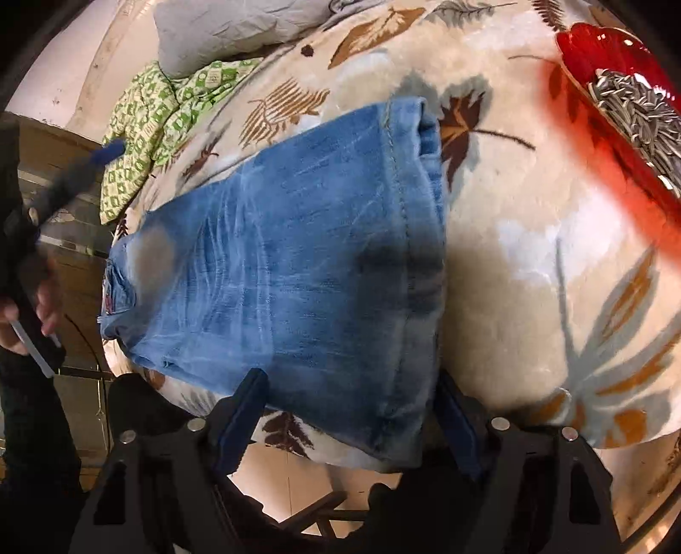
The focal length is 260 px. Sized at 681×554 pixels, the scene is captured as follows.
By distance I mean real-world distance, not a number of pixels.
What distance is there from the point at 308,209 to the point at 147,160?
0.630m

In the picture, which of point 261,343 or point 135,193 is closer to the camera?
point 261,343

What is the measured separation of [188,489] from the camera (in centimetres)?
4.4

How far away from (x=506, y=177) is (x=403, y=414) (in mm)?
131

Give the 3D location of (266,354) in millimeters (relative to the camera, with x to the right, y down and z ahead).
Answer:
(-50, 33, 159)

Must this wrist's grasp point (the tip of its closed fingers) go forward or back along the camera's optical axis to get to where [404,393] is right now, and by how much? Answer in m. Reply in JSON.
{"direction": "back", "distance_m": 0.020}

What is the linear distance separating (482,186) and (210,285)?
215 millimetres

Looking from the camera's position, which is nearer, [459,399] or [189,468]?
[189,468]

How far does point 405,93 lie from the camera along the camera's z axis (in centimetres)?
14.2

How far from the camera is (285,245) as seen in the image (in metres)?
0.163

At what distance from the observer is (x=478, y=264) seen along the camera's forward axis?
0.114 meters

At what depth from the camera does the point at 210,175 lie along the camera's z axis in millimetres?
290

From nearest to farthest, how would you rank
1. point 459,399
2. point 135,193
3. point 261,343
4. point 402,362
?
point 459,399
point 402,362
point 261,343
point 135,193

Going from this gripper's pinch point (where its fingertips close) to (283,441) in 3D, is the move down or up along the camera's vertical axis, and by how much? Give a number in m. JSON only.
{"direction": "down", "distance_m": 0.069}

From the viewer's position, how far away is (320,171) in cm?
14.6

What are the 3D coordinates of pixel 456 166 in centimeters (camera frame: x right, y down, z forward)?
(6.3, -7.6, 12.4)

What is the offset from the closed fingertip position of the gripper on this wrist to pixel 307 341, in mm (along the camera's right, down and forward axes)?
(-22, -14, 15)

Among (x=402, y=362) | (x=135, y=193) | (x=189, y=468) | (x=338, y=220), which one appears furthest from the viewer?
(x=135, y=193)

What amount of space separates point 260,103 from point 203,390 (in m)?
0.370

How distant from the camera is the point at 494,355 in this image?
106mm

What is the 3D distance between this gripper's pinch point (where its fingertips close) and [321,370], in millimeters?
14

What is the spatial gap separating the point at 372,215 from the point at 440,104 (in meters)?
0.109

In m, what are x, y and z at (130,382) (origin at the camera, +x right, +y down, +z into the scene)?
(-0.342, 0.128, 0.301)

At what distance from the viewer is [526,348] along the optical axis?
98 millimetres

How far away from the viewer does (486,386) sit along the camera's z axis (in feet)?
0.347

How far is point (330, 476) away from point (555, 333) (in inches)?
26.28

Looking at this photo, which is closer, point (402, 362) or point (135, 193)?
point (402, 362)
